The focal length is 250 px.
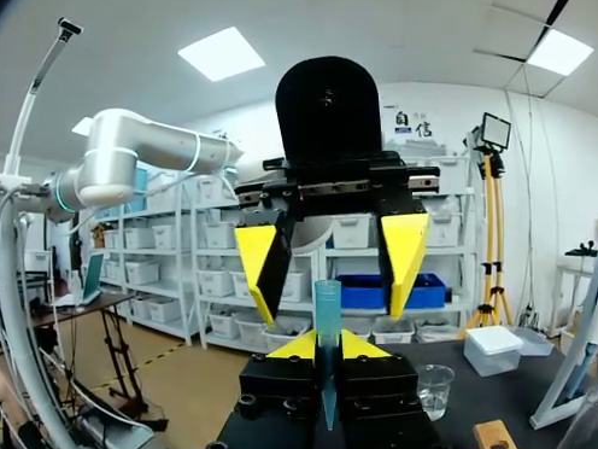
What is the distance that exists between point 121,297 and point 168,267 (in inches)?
73.10

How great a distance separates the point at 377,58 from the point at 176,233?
247.6cm

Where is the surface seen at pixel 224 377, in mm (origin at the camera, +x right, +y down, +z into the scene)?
(-604, 1141, 1634)

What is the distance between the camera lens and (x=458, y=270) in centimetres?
193.1

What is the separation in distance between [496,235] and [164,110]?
3.897 m

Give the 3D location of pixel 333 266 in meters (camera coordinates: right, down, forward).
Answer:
(0.304, 0.371, 2.239)

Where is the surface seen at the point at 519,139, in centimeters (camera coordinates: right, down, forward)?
(218.8, -93.1, 175.5)

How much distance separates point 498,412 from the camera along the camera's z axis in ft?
0.743

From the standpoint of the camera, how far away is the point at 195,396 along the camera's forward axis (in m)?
1.339

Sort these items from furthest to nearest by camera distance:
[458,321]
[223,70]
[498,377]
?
[223,70] → [458,321] → [498,377]

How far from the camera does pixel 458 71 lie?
178.9cm

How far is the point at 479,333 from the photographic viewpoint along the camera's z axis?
0.427 metres

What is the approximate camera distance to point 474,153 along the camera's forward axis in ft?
4.759

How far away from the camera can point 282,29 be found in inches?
62.35

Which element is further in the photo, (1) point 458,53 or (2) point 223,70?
(2) point 223,70

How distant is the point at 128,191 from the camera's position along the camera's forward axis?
41.1 centimetres

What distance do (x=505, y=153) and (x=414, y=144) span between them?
0.985 m

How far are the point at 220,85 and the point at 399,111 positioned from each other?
1883 millimetres

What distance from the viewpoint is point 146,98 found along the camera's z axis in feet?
7.652

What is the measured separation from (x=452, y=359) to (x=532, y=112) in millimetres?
2945

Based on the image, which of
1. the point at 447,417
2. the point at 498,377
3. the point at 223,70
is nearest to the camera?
the point at 447,417

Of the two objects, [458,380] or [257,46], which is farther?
[257,46]

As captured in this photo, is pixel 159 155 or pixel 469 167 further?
pixel 469 167
